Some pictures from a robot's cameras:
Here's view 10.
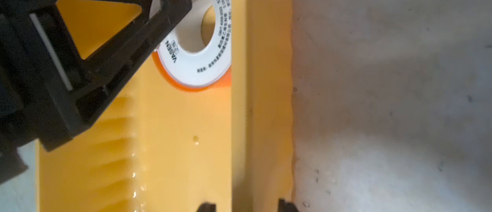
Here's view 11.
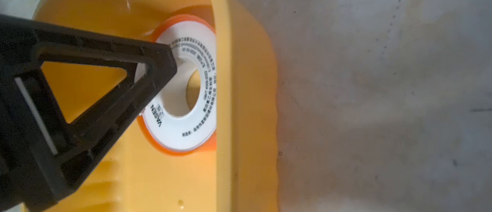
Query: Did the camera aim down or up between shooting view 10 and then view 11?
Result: Up
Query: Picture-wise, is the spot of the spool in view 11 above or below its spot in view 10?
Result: Below
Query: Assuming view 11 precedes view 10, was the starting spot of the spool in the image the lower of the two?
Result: Yes
